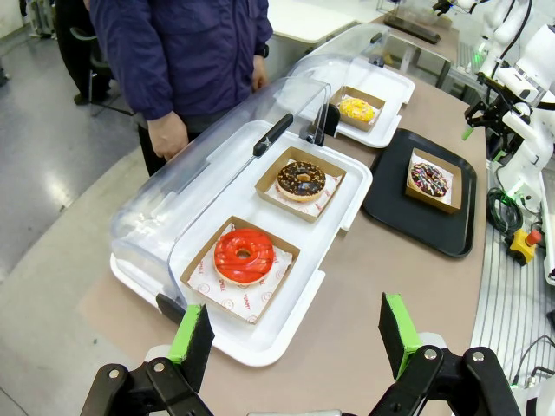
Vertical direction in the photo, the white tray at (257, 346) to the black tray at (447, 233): up.
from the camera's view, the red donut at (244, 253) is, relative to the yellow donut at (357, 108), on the left.
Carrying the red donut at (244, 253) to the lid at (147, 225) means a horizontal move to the left in the frame.
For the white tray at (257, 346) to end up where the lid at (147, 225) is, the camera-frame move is 15 cm left, 17 cm up and 0 cm back.
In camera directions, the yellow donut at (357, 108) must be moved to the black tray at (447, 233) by 15 cm right, 31 cm down and 16 cm back.
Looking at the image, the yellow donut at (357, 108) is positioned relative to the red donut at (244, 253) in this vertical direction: up.
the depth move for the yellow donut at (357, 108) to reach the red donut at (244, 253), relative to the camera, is closer
